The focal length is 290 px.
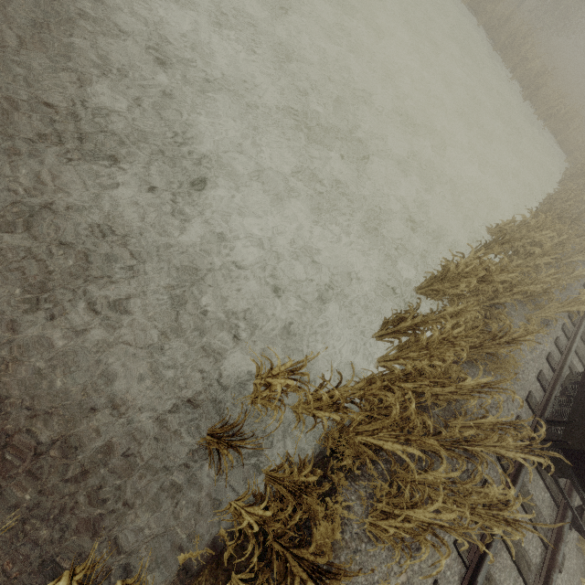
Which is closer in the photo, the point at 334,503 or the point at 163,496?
the point at 163,496

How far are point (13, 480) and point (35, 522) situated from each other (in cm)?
50

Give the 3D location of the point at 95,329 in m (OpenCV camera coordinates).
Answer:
(-2.63, 0.50, 3.91)

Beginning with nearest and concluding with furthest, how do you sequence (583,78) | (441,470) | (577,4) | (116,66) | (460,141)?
(441,470) → (116,66) → (460,141) → (577,4) → (583,78)

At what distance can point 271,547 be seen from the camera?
3789 mm

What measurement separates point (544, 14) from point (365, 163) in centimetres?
3487

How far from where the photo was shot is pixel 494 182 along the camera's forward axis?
13.7 metres

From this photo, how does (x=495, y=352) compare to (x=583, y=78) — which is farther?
(x=583, y=78)

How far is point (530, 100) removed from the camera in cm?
1969

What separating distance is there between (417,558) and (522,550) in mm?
2675

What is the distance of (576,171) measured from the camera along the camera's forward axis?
17.1m

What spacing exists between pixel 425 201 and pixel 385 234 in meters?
2.94

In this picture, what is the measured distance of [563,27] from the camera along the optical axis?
1096 inches

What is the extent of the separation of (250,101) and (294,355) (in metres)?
5.89

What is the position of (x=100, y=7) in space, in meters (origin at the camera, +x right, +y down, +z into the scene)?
(-3.61, -5.34, 5.49)

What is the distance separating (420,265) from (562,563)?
22.6 feet

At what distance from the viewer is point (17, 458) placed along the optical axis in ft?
10.4

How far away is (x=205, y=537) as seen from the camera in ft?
12.4

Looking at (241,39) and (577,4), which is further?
(577,4)

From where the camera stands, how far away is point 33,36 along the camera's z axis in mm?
4680

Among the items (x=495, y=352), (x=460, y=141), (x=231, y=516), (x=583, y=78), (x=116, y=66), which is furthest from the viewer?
(x=583, y=78)

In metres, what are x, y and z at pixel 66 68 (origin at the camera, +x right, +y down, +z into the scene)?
(-3.72, -3.69, 4.80)

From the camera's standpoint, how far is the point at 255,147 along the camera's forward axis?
6480 millimetres
